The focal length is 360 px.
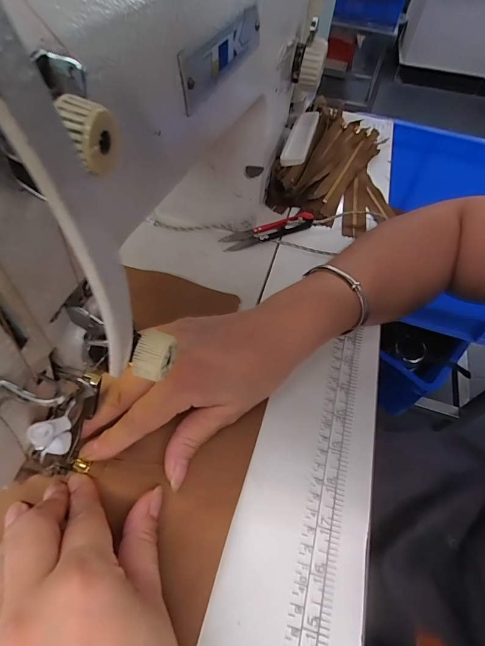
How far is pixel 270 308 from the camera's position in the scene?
0.26 meters

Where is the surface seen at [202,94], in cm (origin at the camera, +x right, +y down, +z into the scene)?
(-1.8, -10.5, 16.6)

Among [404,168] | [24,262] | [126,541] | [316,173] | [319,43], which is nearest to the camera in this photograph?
[24,262]

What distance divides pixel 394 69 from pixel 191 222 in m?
2.50

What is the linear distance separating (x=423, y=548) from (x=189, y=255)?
352 millimetres

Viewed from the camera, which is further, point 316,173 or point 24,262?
point 316,173

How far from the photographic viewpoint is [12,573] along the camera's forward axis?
0.15m

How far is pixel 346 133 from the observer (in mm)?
490

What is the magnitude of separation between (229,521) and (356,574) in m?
0.08

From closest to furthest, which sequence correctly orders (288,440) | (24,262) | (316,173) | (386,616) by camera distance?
(24,262) < (288,440) < (386,616) < (316,173)

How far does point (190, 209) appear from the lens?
36.3 centimetres

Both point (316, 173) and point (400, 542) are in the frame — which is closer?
point (400, 542)

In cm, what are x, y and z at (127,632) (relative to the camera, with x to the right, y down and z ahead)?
(-4.6, 12.4, 14.5)

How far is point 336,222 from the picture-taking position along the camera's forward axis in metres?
0.40

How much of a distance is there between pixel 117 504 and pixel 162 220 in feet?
0.88

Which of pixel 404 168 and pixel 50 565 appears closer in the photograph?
pixel 50 565

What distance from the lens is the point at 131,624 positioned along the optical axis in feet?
0.48

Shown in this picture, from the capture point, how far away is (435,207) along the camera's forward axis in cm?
33.6

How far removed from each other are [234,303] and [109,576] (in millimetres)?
221

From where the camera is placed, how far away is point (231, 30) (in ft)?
0.60

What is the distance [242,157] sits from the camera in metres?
0.32

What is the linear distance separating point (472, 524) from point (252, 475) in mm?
253

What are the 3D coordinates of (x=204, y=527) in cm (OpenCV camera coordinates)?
(-2.2, 12.3, 21.6)
